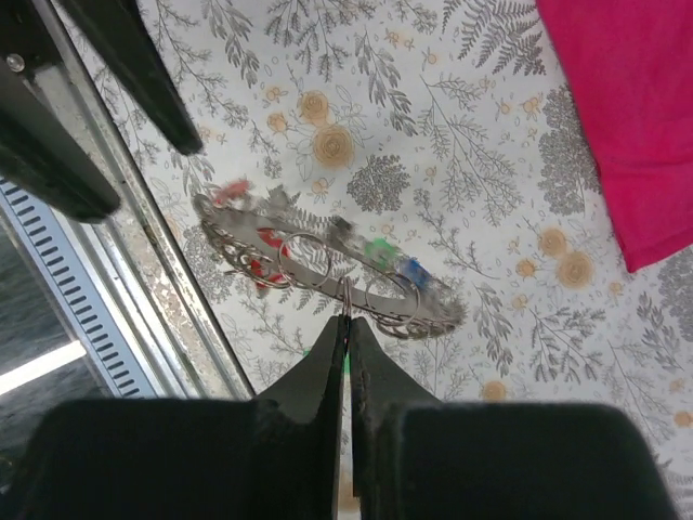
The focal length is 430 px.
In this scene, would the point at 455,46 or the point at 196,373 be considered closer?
the point at 455,46

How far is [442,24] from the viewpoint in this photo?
403 millimetres

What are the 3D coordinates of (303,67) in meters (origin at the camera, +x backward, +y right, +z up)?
(-0.401, -0.044, 0.188)

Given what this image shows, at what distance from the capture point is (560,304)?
0.46m

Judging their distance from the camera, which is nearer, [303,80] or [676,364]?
[303,80]

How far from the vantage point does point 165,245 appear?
422 millimetres

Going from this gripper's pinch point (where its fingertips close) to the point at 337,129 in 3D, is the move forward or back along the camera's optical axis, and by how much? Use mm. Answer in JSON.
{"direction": "forward", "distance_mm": 264}

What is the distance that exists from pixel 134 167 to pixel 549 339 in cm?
46.7

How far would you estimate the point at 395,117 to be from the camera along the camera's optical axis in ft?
1.36

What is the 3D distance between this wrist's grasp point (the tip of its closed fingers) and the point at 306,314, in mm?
299

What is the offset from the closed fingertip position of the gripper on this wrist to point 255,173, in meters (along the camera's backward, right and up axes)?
(-0.266, -0.093, 0.108)

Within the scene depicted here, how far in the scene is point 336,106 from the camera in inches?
16.12

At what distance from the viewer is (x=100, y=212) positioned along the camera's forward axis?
8.5 centimetres

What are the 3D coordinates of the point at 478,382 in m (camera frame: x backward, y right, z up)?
(-0.469, 0.142, -0.131)

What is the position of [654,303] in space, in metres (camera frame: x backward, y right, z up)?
(-0.466, 0.338, -0.043)

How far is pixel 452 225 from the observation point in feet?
1.43

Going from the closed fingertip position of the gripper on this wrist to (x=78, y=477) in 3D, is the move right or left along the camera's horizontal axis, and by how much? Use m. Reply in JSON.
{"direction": "left", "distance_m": 0.019}

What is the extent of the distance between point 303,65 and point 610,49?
0.958ft

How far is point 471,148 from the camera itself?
425 millimetres

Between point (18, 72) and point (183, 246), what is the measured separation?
0.21 m

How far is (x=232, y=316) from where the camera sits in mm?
439

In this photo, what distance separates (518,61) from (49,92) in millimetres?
448

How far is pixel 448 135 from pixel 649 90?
0.649ft

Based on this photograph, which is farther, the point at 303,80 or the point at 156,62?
the point at 303,80

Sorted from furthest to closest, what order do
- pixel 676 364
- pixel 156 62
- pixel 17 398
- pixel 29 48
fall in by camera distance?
1. pixel 676 364
2. pixel 17 398
3. pixel 29 48
4. pixel 156 62

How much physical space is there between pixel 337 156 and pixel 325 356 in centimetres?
34.2

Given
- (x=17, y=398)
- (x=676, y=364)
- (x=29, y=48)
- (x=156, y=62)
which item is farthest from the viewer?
(x=676, y=364)
